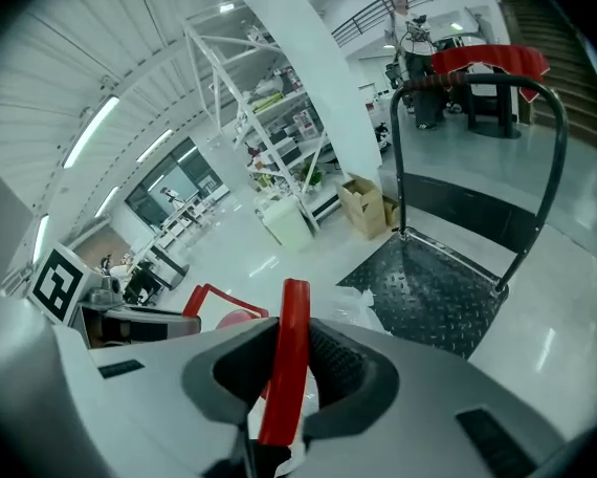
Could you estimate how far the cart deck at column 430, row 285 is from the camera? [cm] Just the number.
51.0
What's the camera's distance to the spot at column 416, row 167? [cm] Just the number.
91.0
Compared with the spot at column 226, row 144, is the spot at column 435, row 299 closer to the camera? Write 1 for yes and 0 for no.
1
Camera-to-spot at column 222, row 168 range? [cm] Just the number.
474.2
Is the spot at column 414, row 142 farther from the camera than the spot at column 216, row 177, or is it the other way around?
spot at column 216, row 177
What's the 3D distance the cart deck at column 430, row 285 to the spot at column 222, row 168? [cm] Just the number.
580.1
